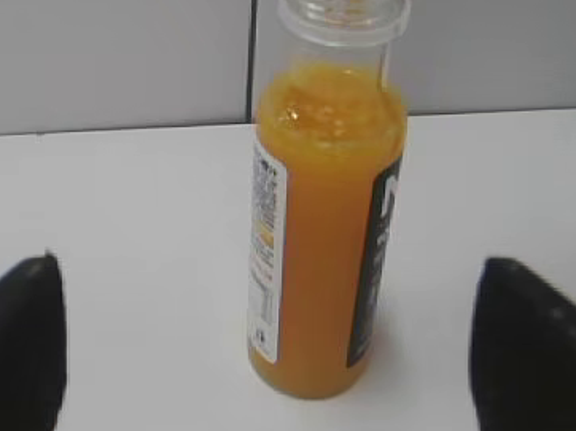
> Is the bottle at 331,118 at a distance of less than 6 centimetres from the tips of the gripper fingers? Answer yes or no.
No
